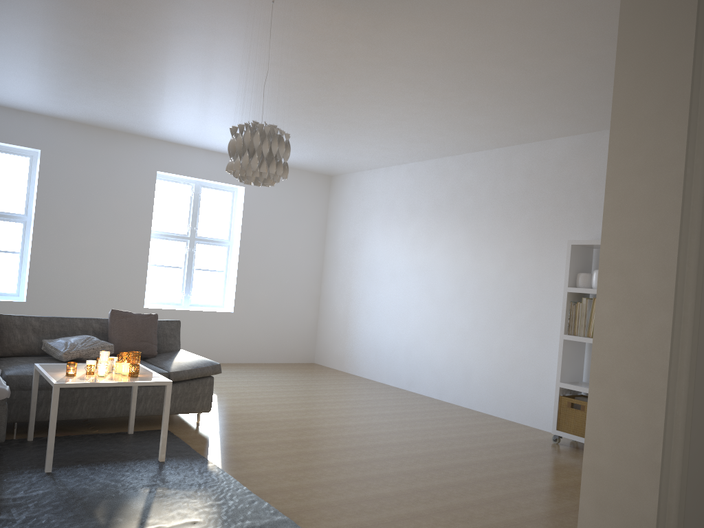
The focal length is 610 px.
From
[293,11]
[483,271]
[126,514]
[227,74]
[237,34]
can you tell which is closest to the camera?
[126,514]

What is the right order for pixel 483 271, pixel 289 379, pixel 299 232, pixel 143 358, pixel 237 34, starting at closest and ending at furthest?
pixel 237 34 → pixel 143 358 → pixel 483 271 → pixel 289 379 → pixel 299 232

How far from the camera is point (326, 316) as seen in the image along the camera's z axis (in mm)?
8876

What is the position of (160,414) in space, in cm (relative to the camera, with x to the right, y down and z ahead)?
(-144, 107, 460)

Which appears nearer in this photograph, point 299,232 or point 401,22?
point 401,22

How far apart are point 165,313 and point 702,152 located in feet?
24.1

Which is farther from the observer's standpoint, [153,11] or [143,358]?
[143,358]

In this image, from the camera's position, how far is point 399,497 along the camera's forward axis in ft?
11.6

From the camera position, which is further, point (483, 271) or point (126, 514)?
point (483, 271)

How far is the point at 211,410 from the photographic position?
532 centimetres

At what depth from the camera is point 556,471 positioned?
438 centimetres

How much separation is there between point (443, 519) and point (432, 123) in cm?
371

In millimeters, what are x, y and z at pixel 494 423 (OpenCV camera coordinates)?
(1366, 1438, 5836)

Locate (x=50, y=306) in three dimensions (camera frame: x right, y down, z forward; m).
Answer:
(-3.44, 0.37, 6.95)

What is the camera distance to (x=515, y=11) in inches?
133

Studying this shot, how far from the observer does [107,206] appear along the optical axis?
7275 mm

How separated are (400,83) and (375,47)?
71 centimetres

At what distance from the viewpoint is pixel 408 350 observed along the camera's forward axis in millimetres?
7379

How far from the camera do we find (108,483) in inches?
131

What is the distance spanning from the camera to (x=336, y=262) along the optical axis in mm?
8793

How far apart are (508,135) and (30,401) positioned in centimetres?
466

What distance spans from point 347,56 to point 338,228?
4.66 m

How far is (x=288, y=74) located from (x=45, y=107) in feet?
10.7
